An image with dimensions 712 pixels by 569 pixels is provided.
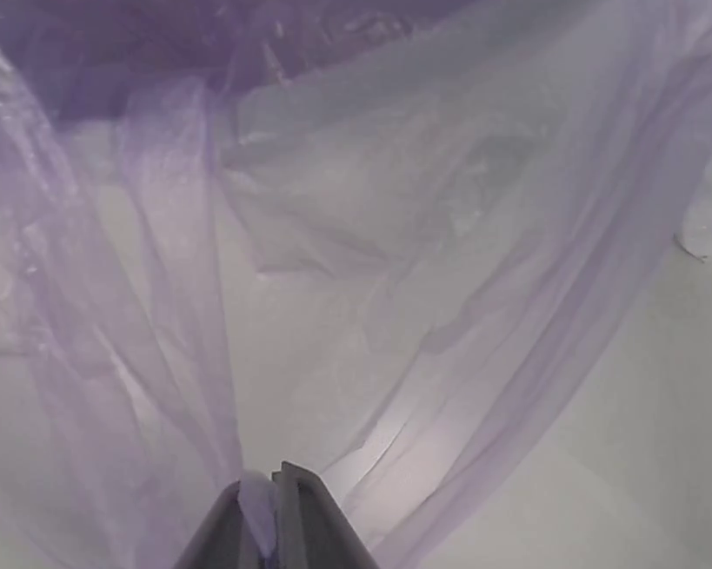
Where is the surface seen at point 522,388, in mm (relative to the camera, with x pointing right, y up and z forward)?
(100, -62, 263)

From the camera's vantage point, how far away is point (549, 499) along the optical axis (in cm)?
27.6

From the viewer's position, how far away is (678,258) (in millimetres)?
284

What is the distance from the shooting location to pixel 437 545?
10.94 inches

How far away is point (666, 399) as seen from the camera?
275 millimetres

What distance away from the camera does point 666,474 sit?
0.884 ft

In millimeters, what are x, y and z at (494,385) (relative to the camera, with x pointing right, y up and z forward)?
(84, -60, 268)

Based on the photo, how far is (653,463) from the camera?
0.271m

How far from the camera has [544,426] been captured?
0.276 metres

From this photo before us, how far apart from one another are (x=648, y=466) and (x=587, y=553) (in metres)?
0.070

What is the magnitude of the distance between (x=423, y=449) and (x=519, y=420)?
0.060 meters

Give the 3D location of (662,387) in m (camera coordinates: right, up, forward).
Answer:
(0.207, -0.070, 0.276)

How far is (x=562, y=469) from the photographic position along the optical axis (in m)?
0.277

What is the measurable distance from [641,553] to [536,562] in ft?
0.250

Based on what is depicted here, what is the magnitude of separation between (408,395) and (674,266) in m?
0.205

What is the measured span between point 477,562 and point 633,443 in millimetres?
127

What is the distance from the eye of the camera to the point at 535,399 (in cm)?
26.8
